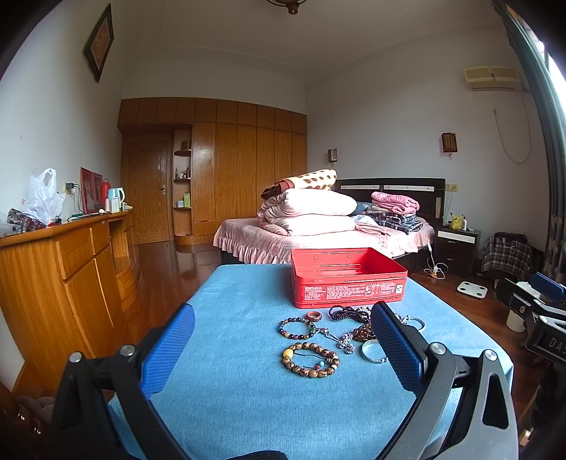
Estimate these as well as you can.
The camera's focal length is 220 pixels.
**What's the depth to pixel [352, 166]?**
10.7 feet

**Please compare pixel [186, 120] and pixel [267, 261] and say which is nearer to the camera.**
pixel [267, 261]

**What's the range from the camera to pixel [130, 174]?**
10.1 feet

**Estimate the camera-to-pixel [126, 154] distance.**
9.7 feet

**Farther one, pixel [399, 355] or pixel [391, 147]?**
pixel [391, 147]

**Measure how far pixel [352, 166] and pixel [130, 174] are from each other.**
12.8 feet

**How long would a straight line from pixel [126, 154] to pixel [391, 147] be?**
14.4 feet

